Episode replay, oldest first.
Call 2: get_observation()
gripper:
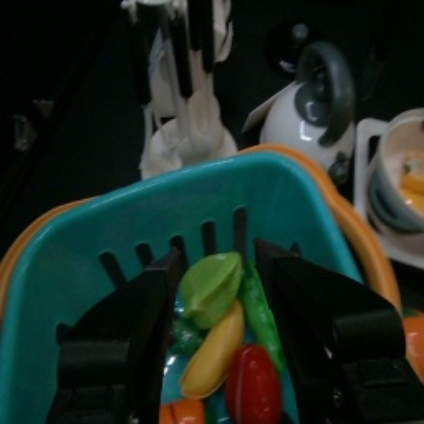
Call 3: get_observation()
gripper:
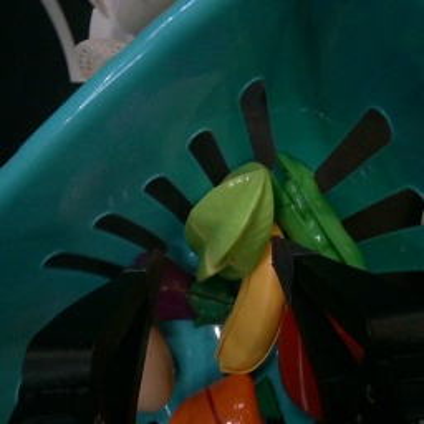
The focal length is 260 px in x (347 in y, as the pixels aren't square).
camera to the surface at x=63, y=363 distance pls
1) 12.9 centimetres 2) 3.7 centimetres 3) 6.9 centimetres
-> 3)
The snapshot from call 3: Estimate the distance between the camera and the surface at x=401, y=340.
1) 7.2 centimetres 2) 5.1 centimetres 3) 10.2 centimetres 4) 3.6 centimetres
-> 1)
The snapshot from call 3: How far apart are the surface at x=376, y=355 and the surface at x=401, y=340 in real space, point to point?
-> 0.8 centimetres
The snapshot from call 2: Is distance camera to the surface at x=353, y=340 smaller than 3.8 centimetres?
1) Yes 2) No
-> 2)
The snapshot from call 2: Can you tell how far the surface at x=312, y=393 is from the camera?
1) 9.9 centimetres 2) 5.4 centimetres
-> 1)
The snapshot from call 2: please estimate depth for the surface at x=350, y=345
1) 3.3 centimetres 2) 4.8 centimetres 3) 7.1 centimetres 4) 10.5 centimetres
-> 3)
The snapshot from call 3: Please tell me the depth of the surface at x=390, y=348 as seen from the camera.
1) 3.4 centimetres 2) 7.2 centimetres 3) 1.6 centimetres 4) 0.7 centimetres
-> 2)
